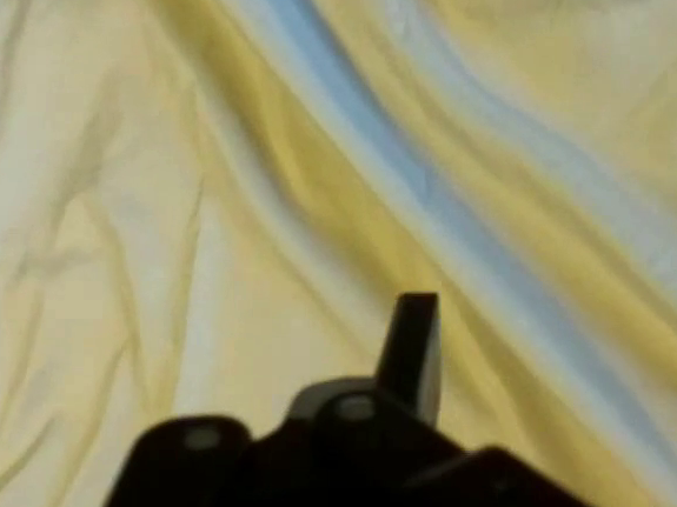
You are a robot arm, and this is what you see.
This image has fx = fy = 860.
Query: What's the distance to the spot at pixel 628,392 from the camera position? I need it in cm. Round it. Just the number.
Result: 35
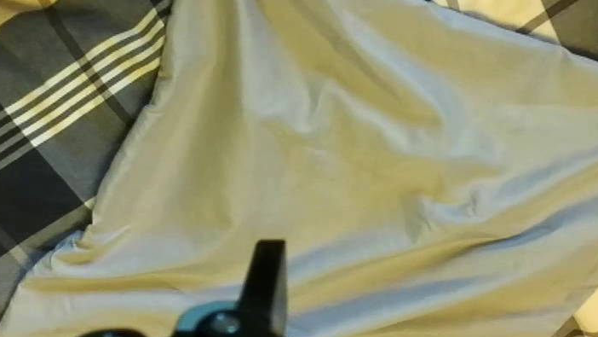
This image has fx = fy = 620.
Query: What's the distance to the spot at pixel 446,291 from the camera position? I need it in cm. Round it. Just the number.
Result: 57
